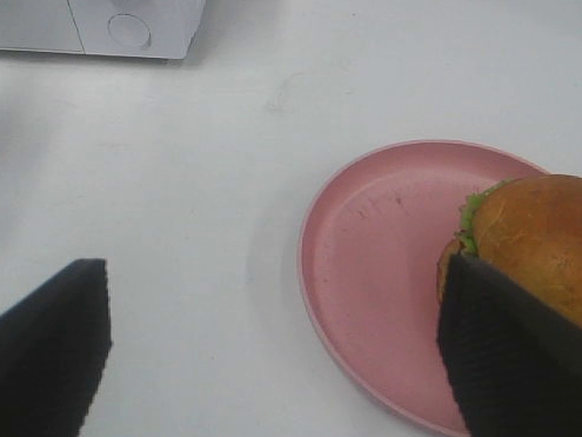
Report the distance the pink plate at pixel column 368, row 265 lies ahead of the fingertips along the gripper's heading.
Answer: 24.3 centimeters
Find the left/right offset of the pink plate at pixel column 368, row 265 relative to the tips of the gripper.
Answer: right: 6.9 centimeters
The burger at pixel column 562, row 243: how far in front of the fingers, along the direction the hand points?
Answer: 15.6 centimeters
how much do we shift the wrist sideways to center the fingers on the burger at pixel column 562, row 243
Answer: right: 14.8 centimeters
